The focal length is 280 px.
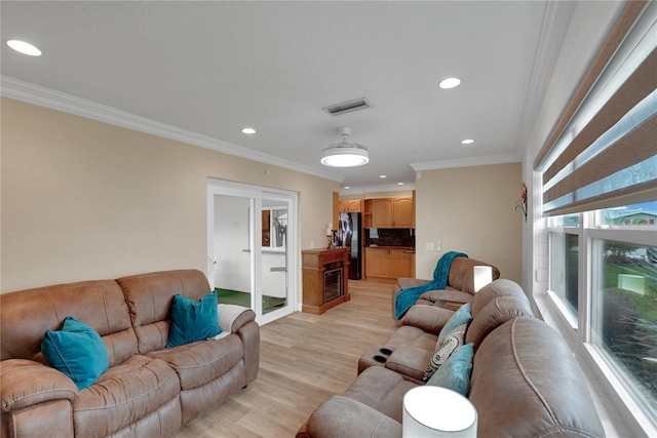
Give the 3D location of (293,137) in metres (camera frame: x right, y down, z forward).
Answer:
(-0.42, -0.95, 3.31)

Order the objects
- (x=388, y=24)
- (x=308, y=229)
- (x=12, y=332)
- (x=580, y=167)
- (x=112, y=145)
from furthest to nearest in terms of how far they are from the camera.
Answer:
(x=308, y=229)
(x=112, y=145)
(x=12, y=332)
(x=388, y=24)
(x=580, y=167)

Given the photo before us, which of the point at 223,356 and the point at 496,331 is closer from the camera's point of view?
the point at 496,331

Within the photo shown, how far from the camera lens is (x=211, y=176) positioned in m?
3.48

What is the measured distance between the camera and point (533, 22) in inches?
55.1

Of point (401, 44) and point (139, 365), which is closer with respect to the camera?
point (401, 44)

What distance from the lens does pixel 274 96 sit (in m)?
2.24

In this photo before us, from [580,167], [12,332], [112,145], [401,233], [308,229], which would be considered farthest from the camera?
[401,233]

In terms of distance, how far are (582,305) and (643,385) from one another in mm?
586

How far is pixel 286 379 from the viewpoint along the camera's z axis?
2.80m

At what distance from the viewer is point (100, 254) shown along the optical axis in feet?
8.17

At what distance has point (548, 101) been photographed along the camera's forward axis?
1.95 m

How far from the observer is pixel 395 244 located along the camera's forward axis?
777 cm

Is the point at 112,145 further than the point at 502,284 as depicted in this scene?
Yes

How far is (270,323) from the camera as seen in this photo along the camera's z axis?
4.42 meters

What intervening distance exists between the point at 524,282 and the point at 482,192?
140 centimetres

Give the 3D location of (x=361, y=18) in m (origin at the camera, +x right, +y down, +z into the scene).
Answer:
(0.16, -0.99, 1.39)

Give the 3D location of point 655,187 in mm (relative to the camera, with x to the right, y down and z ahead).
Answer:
(757, -74, 652)

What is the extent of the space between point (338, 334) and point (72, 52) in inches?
151

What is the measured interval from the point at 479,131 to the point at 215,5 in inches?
111

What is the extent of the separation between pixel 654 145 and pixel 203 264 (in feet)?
11.8

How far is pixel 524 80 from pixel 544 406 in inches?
81.6

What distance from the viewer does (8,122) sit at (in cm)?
202
